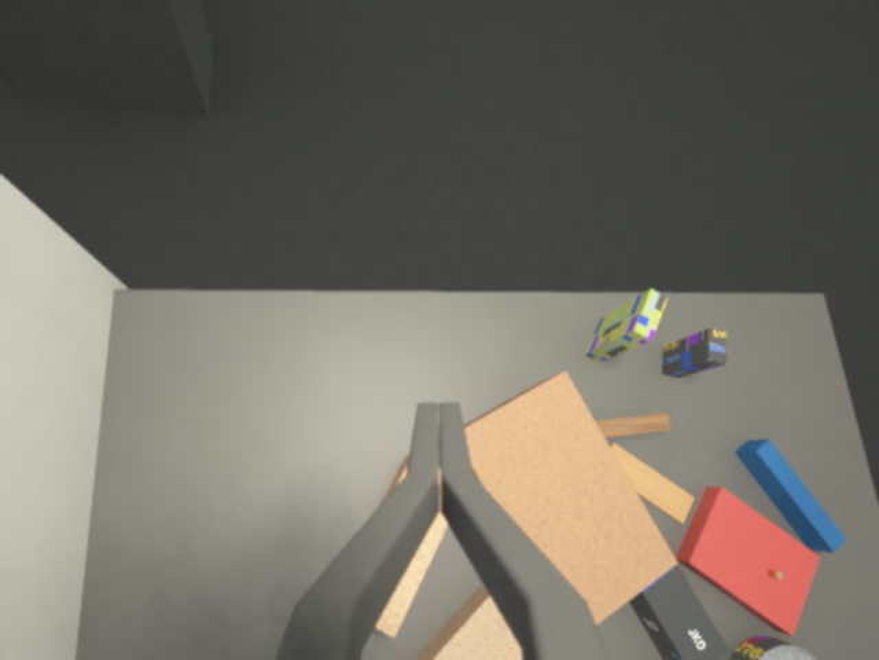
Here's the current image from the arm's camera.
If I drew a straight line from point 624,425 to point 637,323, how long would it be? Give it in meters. 0.107 m.
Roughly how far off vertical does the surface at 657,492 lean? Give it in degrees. 90 degrees.
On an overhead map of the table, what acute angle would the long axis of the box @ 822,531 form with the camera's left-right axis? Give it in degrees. 54 degrees.
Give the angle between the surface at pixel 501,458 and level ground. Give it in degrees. 0 degrees.
